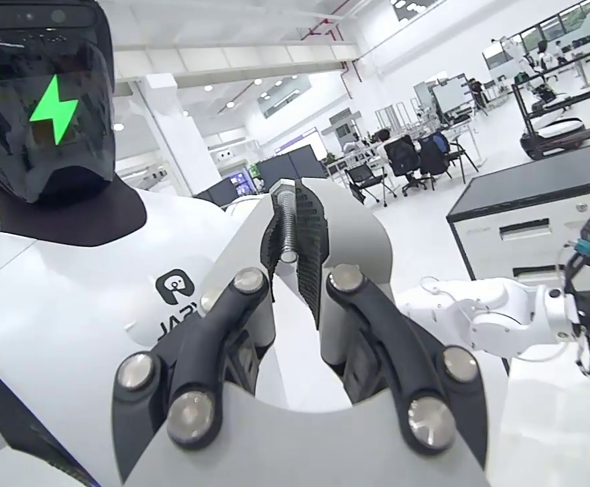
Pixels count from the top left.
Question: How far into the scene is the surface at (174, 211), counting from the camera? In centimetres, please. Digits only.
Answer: 38.8

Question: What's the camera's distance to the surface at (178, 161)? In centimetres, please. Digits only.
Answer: 459.4

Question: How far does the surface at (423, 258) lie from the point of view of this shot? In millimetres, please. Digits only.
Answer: 2481

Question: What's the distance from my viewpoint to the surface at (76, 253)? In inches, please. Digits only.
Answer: 12.4

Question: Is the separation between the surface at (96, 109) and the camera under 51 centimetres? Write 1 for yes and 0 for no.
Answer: 1

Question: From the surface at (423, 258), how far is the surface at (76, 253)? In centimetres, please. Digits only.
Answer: 247.5

